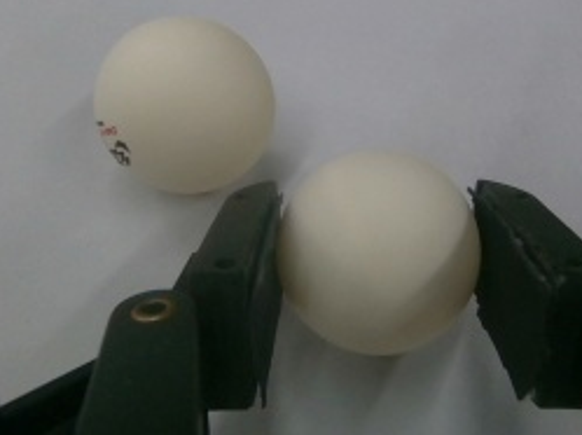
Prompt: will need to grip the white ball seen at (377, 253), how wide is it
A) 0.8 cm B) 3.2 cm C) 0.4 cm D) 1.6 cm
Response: B)

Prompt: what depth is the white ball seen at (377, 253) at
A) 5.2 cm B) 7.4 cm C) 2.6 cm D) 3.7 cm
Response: B)

